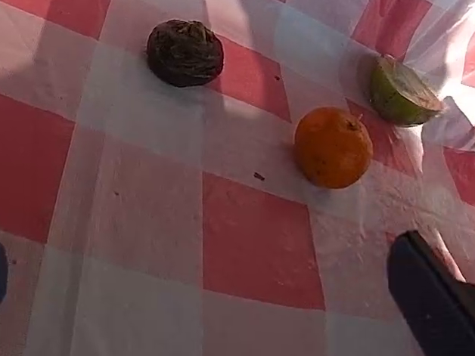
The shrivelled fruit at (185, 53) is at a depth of 22.1 cm.
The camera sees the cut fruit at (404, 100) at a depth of 30.4 cm.
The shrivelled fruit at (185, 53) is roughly 3.8 cm across.
